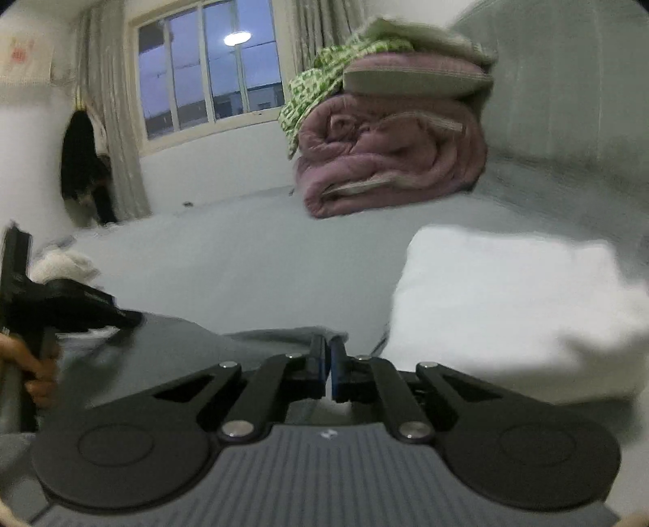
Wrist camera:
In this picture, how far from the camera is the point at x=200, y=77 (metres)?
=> About 2.02 m
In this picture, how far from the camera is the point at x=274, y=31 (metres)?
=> About 1.90 m
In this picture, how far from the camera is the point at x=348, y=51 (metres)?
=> About 0.66 m
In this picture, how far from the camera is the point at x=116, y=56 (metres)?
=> About 1.58 m
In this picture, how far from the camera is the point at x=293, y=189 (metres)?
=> About 1.22 m
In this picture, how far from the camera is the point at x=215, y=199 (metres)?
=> About 2.32 m
